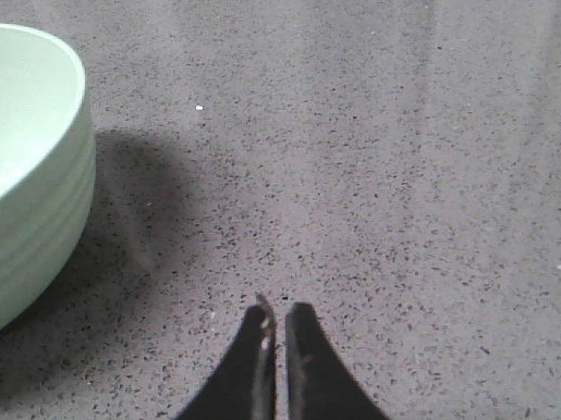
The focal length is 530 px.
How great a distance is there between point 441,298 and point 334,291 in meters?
0.049

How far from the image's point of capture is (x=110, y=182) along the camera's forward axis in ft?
1.085

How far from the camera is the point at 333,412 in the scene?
0.245 ft

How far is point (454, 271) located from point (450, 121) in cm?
12.6

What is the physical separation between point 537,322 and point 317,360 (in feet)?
0.598

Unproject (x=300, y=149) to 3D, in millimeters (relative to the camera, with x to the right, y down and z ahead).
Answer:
(12, -39, 338)

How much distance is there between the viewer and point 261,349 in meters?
0.092

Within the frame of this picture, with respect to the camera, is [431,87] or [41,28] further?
[41,28]

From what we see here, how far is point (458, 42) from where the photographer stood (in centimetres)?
41.9

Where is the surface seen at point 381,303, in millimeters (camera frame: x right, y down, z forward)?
(47, 43, 249)

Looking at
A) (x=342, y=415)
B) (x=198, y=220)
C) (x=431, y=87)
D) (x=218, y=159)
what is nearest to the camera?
(x=342, y=415)

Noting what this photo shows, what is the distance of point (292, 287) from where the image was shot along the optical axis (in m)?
0.260

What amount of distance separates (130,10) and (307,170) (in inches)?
12.37

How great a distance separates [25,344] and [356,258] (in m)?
0.162

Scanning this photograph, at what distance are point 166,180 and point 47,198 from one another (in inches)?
5.22

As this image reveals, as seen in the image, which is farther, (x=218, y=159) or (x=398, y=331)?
(x=218, y=159)

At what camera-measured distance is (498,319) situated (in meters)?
0.238

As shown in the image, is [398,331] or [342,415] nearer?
[342,415]

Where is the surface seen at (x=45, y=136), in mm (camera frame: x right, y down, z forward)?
(-129, -40, 291)

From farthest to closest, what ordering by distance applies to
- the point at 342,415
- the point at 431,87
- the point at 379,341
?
the point at 431,87 → the point at 379,341 → the point at 342,415

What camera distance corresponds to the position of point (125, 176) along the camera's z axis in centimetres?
33.3

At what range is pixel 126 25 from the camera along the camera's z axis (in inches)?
19.65

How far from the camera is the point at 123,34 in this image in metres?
0.486
